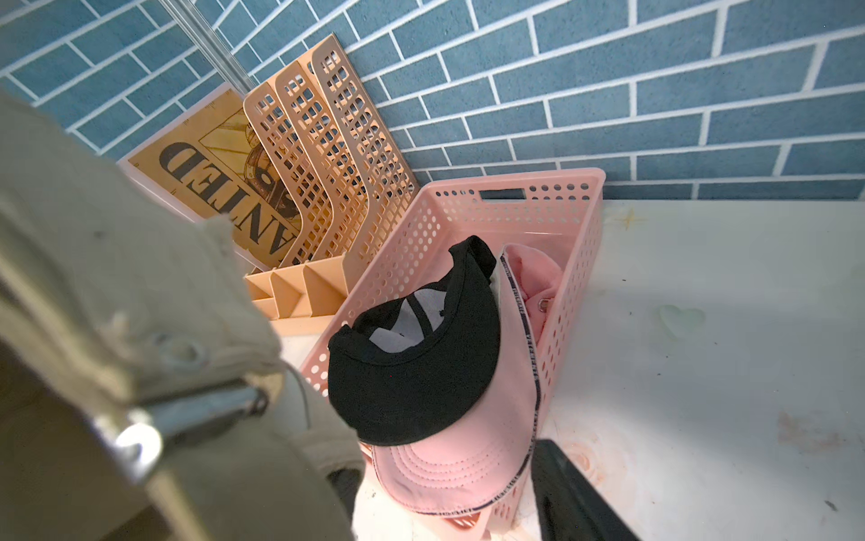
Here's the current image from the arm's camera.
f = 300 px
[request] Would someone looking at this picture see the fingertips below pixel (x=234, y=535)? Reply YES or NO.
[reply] NO
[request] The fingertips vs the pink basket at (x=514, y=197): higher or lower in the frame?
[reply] Lower
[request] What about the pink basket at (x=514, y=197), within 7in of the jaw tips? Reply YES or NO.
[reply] NO
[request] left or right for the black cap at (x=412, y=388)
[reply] Left
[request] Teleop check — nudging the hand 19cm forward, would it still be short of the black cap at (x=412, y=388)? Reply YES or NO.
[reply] NO
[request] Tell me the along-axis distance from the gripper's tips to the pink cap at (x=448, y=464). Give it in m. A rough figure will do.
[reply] 0.07m
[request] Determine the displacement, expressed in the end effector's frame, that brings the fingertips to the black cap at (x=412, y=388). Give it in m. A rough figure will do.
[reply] Left 0.02m / down 0.10m / forward 0.13m
